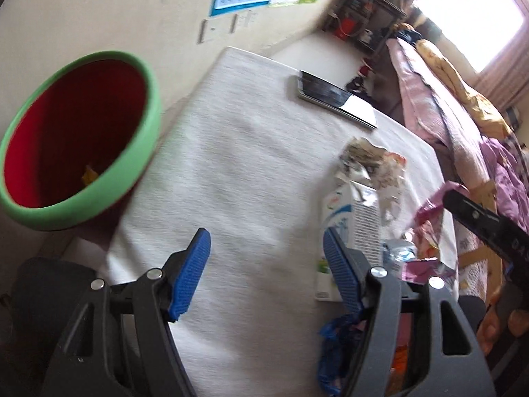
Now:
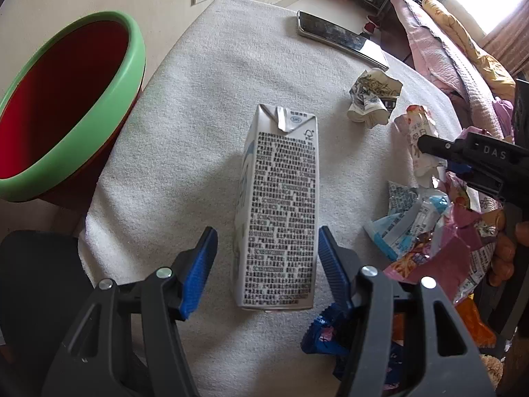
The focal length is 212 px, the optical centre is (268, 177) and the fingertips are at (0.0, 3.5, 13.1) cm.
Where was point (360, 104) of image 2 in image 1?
[347, 171]
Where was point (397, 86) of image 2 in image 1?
[381, 152]
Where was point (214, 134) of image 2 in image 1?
[222, 196]
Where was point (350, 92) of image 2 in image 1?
[339, 157]
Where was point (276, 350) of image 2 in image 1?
[268, 371]
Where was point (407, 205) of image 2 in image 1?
[380, 262]
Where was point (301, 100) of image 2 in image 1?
[296, 167]
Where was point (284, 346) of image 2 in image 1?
[278, 368]
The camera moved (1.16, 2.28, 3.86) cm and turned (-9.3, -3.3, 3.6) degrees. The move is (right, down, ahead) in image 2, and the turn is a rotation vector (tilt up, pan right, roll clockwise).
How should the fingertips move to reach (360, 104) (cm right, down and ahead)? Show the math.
Match in image 1: (347, 171)
Lens distortion: too large to triangulate
Depth by eye ≈ 19.1 cm
Right of the camera ≈ 9.3 cm
Down from the camera ≈ -7.3 cm
Offset = (right, down, depth) - fingertips = (9.3, -7.3, 19.1) - (0.0, 3.5, 13.1) = (9.3, -10.8, 6.0) cm
If I closed now, would that point be between the fingertips? no
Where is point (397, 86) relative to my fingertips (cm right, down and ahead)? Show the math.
Match in image 1: (381, 152)
Lens distortion: too large to triangulate
Depth by eye ≈ 19.7 cm
Right of the camera ≈ 15.0 cm
Down from the camera ≈ -10.5 cm
Offset = (right, down, depth) - fingertips = (15.0, -10.5, 19.7) - (0.0, 3.5, 13.1) = (15.0, -14.0, 6.6) cm
If I closed now, would that point be between the fingertips? no
